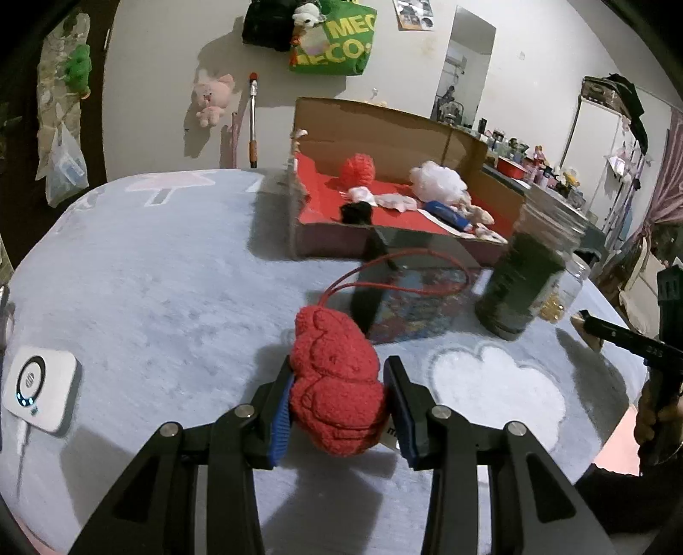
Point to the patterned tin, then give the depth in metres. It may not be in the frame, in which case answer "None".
<410, 303>, 0.151 metres
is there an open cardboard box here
Yes
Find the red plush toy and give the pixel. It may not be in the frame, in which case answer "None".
<335, 380>
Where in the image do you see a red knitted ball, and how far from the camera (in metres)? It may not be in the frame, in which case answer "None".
<357, 167>, 0.339 metres
